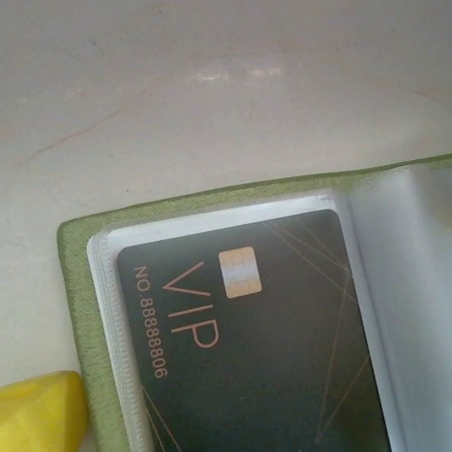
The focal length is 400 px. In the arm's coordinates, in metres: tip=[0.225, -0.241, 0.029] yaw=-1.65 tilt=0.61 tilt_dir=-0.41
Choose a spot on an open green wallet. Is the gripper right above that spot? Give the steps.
Open green wallet: at (76, 294)
Spot straight below the gripper: (276, 386)
Gap right in the picture ~ -0.049 m
Gap up in the picture ~ 0.023 m
Picture right, in the arm's axes = (cos(yaw), sin(yaw)) = (cos(-1.65), sin(-1.65)) = (-0.079, -0.997)
Picture up, in the arm's axes = (-sin(yaw), cos(yaw)) = (0.997, -0.079)
Move = gap right * picture right + gap up * picture up = -0.049 * (-0.079, -0.997) + 0.023 * (0.997, -0.079) = (0.027, 0.047) m
Target = tip + move = (0.225, -0.241) + (0.027, 0.047) = (0.252, -0.194) m
Length of the move = sqrt(0.027**2 + 0.047**2) = 0.054 m
Lined up (within 0.02 m)? 0.054 >= 0.02, so no
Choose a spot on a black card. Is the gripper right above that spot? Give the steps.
Black card: at (253, 345)
Spot straight below the gripper: (276, 386)
Gap right in the picture ~ -0.006 m
Gap up in the picture ~ 0.011 m
Picture right, in the arm's axes = (cos(yaw), sin(yaw)) = (cos(-1.65), sin(-1.65)) = (-0.079, -0.997)
Picture up, in the arm's axes = (-sin(yaw), cos(yaw)) = (0.997, -0.079)
Move = gap right * picture right + gap up * picture up = -0.006 * (-0.079, -0.997) + 0.011 * (0.997, -0.079) = (0.011, 0.005) m
Target = tip + move = (0.225, -0.241) + (0.011, 0.005) = (0.236, -0.236) m
Length of the move = sqrt(0.011**2 + 0.005**2) = 0.012 m
Lined up (within 0.02 m)? 0.012 < 0.02, so yes
